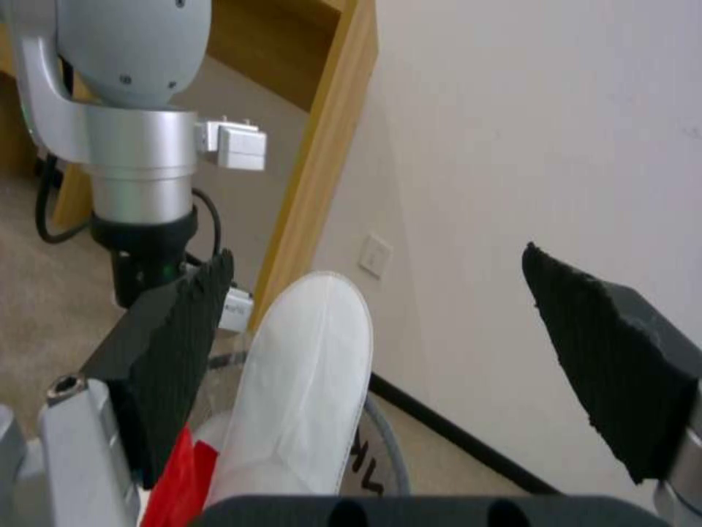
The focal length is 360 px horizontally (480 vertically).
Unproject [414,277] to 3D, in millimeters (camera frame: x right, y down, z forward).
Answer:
(215, 22, 1214)

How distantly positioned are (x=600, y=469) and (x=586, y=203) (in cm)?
66.2

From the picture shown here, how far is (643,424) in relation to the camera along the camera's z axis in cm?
7.6

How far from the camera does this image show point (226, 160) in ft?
0.876

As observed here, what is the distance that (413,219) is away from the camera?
1197 millimetres

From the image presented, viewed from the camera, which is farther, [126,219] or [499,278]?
[499,278]

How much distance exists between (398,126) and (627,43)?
69.7 cm

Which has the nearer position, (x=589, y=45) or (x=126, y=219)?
(x=126, y=219)

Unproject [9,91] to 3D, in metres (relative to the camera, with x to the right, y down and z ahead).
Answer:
(-1.082, -0.422, 1.122)

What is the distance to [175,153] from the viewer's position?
0.231 m

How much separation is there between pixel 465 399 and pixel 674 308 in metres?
0.685

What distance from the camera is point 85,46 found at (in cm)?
19.7

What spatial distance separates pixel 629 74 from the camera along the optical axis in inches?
41.97

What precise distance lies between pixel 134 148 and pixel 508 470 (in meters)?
1.315

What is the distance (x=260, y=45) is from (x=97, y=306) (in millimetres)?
718

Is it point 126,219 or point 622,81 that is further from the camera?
point 622,81

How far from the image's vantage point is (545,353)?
117.5 centimetres

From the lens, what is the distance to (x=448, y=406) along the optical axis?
1.221 meters

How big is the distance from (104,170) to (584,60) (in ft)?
4.229

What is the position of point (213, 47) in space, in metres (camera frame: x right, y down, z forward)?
(-0.440, -0.528, 1.126)

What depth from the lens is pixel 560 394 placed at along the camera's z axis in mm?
1179
